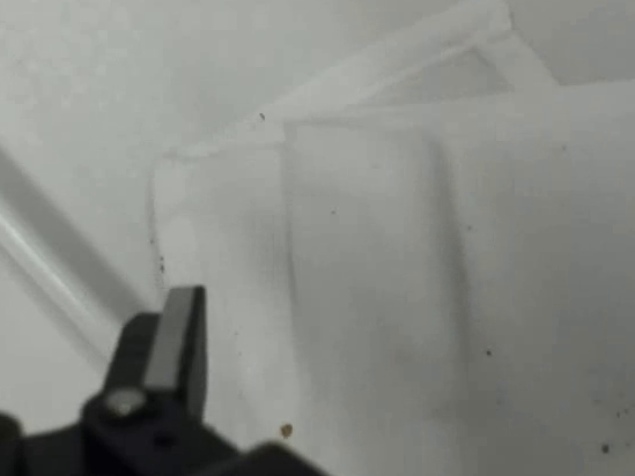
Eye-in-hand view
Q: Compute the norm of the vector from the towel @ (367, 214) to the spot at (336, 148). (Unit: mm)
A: Roughly 24 millimetres in a straight line.
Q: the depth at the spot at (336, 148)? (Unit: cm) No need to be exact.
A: Somewhere near 27 centimetres.
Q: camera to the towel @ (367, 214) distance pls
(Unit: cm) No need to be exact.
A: I'd estimate 27 centimetres.
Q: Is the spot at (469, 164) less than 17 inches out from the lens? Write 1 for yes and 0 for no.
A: 1
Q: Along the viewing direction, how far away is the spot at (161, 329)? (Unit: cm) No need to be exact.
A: Roughly 14 centimetres.
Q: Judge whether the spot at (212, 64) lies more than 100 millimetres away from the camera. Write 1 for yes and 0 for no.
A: 1
